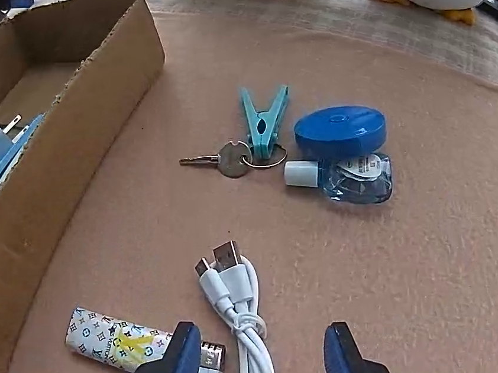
1. A scanner reads this picture one horizontal line at a time, beginning with the top line. Which of the small blue-capped bottle at (362, 180) or the teal clothespin does it reach first?
The teal clothespin.
2. If a scanner bar swept this photo starting at its right side, which would it pass over later, the key at (230, 156) or the small blue-capped bottle at (362, 180)?
The key.
3. If the small blue-capped bottle at (362, 180) were nudged slightly to the left from the camera's view, would the small blue-capped bottle at (362, 180) and the teal clothespin end up closer together or further apart?
Closer together.
